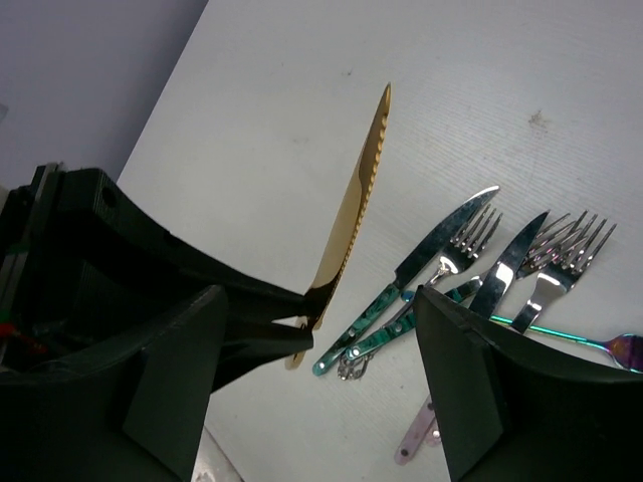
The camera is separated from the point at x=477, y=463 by 88 millimeters.
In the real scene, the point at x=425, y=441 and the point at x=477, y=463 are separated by 265 millimeters, point to point.
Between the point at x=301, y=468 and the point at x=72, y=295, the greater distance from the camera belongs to the point at x=301, y=468.
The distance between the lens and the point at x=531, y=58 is 324 millimeters.
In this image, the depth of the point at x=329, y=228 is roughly 399 millimeters.
